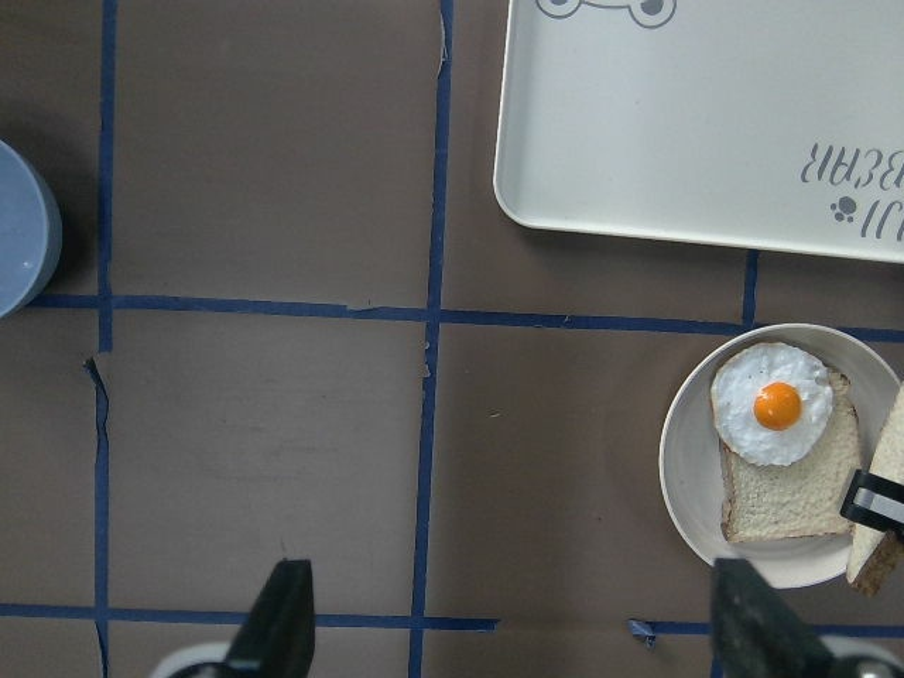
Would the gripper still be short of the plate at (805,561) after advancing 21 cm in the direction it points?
yes

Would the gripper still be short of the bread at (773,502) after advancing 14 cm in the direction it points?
yes

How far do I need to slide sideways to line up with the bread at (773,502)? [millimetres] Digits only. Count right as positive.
228

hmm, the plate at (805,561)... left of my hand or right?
right

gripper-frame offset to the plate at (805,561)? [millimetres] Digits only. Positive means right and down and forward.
(257, 148, 328)

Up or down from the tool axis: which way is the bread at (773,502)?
down

